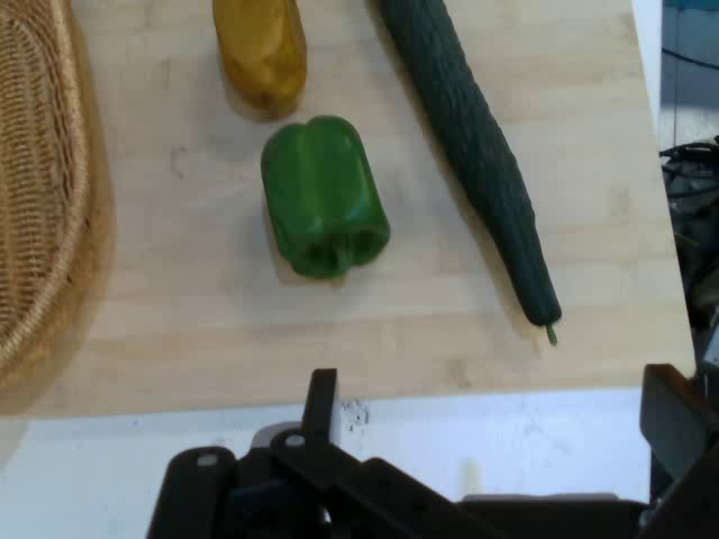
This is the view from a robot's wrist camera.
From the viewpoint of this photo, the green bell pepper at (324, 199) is thirty-six centimetres away.
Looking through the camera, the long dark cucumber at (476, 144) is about thirty-nine centimetres away.
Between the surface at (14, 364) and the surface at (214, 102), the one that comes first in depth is the surface at (14, 364).
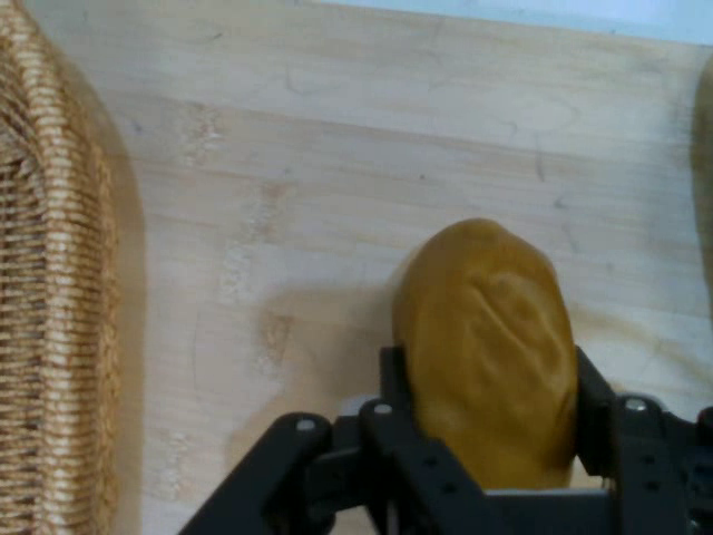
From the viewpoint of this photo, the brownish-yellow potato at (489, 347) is fifteen centimetres away.
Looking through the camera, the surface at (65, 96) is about twenty centimetres away.
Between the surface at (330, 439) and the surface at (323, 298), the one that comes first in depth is the surface at (330, 439).
